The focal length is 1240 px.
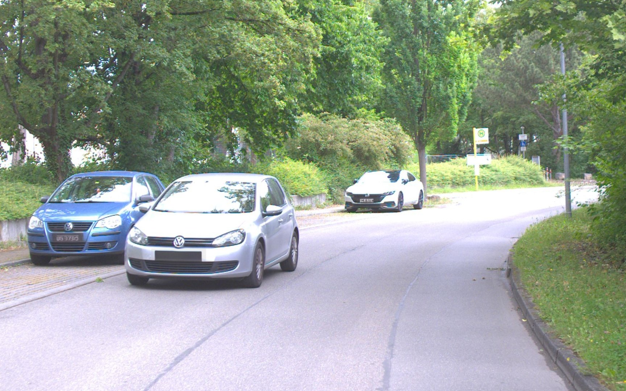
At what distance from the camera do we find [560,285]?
14.9 metres

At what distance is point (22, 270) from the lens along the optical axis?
730 inches

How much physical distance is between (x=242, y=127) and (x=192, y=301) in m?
27.7

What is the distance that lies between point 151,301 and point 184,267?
5.11 ft

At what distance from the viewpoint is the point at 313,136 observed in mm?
48099

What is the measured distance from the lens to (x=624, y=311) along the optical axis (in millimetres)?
11257

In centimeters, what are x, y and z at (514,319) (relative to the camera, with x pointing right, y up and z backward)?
(211, -129, -1311)

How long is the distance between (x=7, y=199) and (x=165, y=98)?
326 inches

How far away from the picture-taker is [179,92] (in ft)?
102

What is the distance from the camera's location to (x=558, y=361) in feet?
33.7

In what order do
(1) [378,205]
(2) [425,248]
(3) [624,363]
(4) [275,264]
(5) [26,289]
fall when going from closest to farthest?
(3) [624,363] → (5) [26,289] → (4) [275,264] → (2) [425,248] → (1) [378,205]

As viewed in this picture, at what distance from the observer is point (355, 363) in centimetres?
1005

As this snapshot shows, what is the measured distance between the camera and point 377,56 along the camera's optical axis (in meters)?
39.2

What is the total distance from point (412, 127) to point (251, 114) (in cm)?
898

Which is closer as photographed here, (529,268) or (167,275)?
(167,275)

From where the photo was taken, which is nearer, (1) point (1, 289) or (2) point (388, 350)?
(2) point (388, 350)

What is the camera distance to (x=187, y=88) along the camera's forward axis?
30631 millimetres

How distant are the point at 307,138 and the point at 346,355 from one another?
31.5m

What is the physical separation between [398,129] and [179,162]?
63.4ft

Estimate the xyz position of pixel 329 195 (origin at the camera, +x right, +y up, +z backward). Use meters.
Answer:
(0.58, 0.00, -43.83)

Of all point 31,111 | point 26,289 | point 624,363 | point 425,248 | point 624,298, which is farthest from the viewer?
point 31,111

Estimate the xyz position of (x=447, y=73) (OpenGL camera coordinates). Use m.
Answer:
(5.07, 4.57, -46.73)
